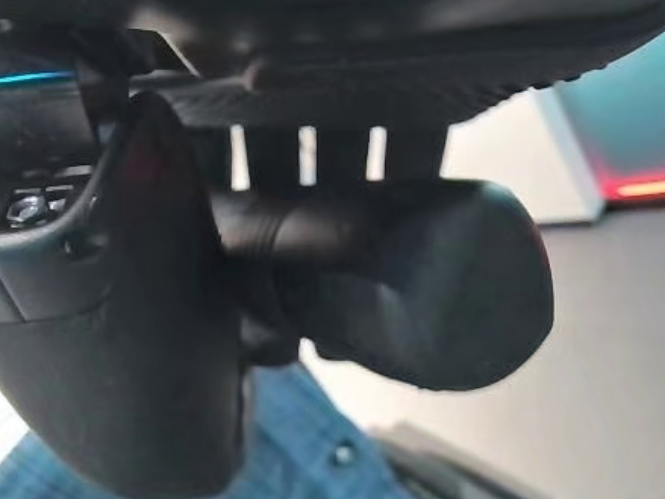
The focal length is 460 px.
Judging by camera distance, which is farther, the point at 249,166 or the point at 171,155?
the point at 249,166

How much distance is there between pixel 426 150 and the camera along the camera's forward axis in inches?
4.14

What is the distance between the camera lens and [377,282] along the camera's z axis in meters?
0.081

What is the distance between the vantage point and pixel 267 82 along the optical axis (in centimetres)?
6.3

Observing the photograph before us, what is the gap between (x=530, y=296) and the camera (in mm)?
90

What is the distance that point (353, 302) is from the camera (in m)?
0.084

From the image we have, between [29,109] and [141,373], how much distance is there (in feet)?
0.134

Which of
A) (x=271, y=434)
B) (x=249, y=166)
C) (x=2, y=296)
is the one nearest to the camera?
(x=2, y=296)

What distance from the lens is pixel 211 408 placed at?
8.5 centimetres

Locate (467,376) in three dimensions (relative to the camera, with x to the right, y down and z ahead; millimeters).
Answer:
(25, 23, 87)

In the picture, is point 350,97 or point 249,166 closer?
point 350,97

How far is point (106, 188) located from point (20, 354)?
0.028 meters

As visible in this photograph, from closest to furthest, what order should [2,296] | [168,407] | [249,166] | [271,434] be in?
[2,296]
[168,407]
[249,166]
[271,434]

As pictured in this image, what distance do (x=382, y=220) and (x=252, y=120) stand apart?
3.0 centimetres

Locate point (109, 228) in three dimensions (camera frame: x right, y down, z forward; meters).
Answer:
(-0.030, -0.003, 0.059)

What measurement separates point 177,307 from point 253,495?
0.457 ft

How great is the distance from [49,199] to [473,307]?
0.225 feet

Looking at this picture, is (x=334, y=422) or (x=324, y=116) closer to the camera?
(x=324, y=116)

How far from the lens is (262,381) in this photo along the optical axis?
7.58 inches

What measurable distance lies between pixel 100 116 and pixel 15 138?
0.038 feet

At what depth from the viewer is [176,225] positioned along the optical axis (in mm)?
73

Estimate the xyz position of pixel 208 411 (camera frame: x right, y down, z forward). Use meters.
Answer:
(-0.024, 0.031, 0.085)

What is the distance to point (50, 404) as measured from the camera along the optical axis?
0.223ft
